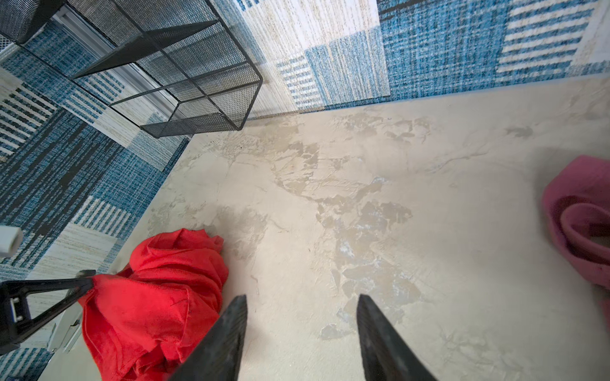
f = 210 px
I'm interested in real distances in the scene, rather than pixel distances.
The direct distance between pixel x=145, y=87 and pixel x=541, y=58 works out to 817 mm.
The distance from the camera to pixel x=533, y=99 comes out to 261 mm.
In this image, the depth of pixel x=152, y=18 is roughly 420 mm.
In the depth comparison of pixel x=541, y=58 and pixel x=487, y=321, the closer one is pixel x=487, y=321.
For pixel x=492, y=287 versus pixel x=145, y=87, the deeper object is pixel x=145, y=87.
The distance from the camera to pixel x=466, y=150 is 268 mm.
Going straight from pixel x=492, y=287 to pixel x=152, y=18 covers 652 mm.
